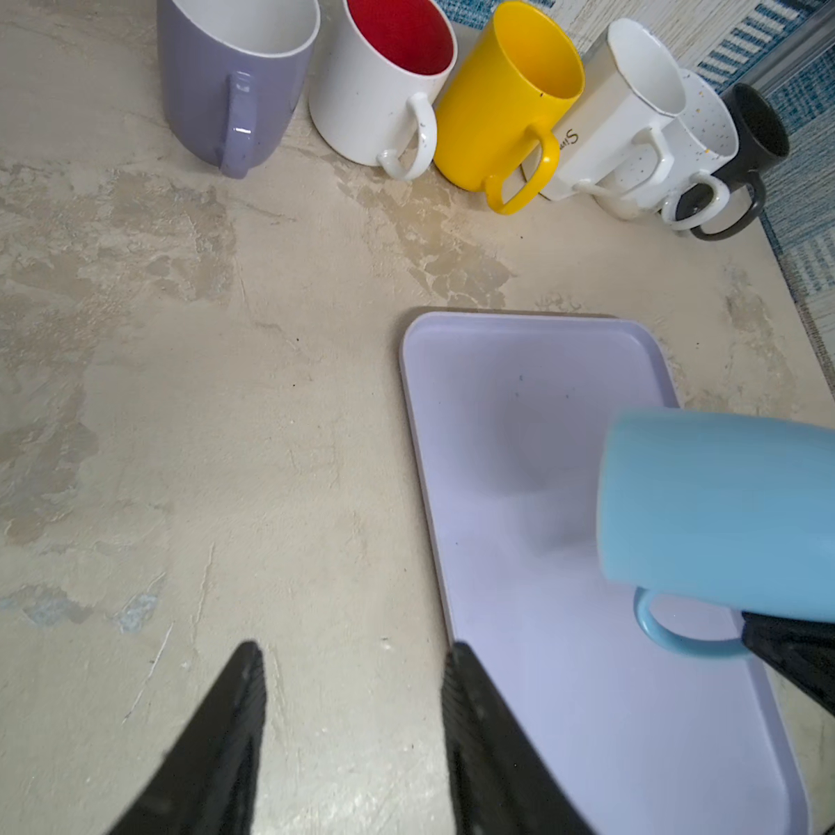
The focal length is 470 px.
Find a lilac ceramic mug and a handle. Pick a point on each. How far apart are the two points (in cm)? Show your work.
Lilac ceramic mug: pixel (216, 106), depth ≈ 26.6 cm
Handle: pixel (419, 106), depth ≈ 30.6 cm
Difference in the image plane ≈ 12.3 cm
Depth difference = 30.6 - 26.6 = 4.0 cm
Distance = √(difference in the image plane² + depth difference²) = √(12.3² + 4.0²) = 12.9 cm
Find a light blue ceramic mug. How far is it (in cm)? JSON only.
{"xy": [754, 514], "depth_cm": 18.4}
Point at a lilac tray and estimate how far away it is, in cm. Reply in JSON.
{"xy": [657, 732], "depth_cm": 31.9}
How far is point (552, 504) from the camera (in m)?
0.339
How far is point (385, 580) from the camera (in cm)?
27.9
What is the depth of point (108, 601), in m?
0.225
